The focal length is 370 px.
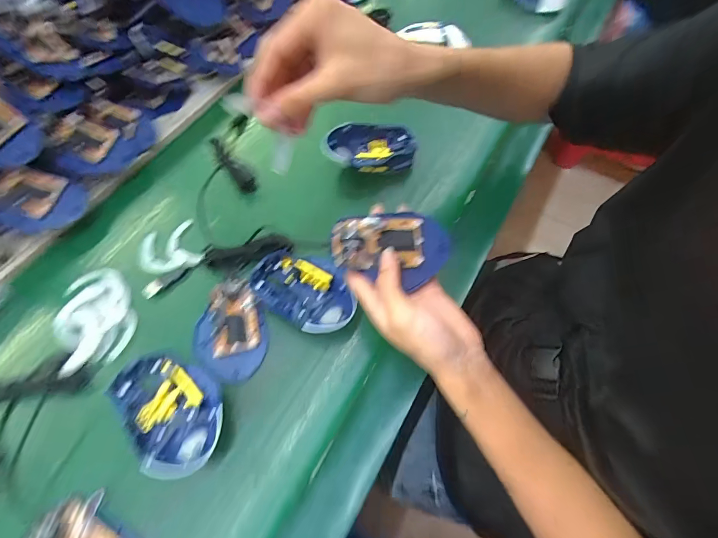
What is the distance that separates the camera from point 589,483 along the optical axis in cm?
31.0

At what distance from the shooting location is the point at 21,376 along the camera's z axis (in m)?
0.37

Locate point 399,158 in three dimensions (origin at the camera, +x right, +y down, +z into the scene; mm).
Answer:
(52, -142, 466)

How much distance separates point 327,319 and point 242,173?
222mm

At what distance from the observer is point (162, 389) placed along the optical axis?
36.3 centimetres

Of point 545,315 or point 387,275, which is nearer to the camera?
point 387,275

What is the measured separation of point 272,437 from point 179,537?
0.334 feet

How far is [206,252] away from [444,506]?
406 millimetres

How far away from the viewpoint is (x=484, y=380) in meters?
0.32

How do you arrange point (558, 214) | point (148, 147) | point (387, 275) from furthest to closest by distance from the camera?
point (558, 214) > point (148, 147) > point (387, 275)

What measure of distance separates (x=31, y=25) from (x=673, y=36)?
25.12 inches

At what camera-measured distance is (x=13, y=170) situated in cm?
40.8

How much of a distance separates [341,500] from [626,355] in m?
0.28

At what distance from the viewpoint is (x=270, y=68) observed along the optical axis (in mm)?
258

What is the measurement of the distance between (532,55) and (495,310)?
0.28 metres

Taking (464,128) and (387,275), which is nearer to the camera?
(387,275)

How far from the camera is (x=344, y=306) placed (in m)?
0.40

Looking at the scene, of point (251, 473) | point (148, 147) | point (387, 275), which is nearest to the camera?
point (387, 275)

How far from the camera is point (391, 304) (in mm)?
307

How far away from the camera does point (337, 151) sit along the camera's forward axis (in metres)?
0.47

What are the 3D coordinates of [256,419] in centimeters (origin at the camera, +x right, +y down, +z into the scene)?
(-9.9, 14.5, 36.8)

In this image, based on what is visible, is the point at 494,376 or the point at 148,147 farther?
the point at 148,147

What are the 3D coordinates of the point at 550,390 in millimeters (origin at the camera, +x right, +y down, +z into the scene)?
(188, 119, 365)
